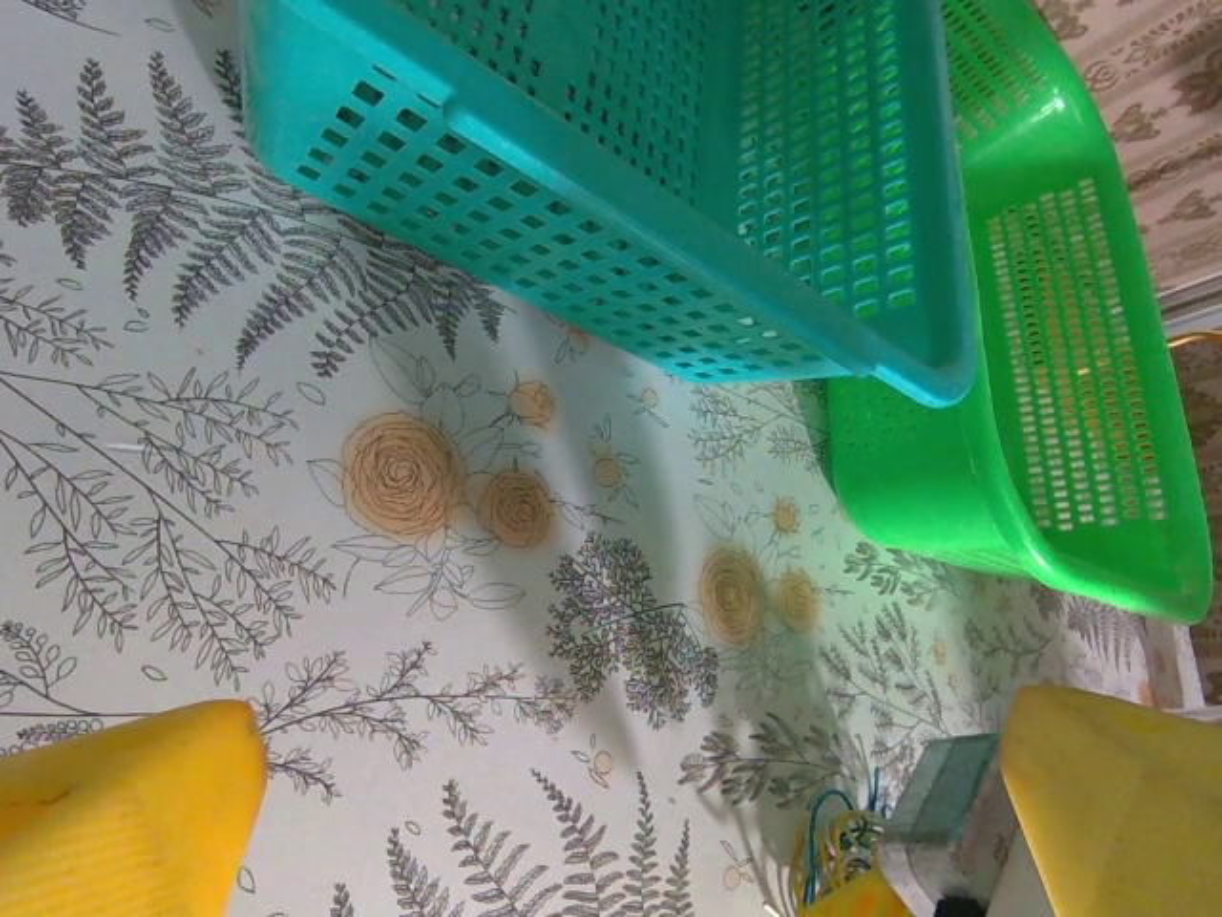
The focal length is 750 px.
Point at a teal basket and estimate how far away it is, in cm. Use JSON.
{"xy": [718, 182], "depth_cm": 36.4}
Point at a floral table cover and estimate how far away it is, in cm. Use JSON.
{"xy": [558, 625], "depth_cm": 25.2}
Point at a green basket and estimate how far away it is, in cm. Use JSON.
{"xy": [1058, 478], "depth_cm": 47.9}
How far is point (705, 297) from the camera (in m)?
0.227
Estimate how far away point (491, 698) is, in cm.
23.0
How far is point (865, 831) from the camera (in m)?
0.301
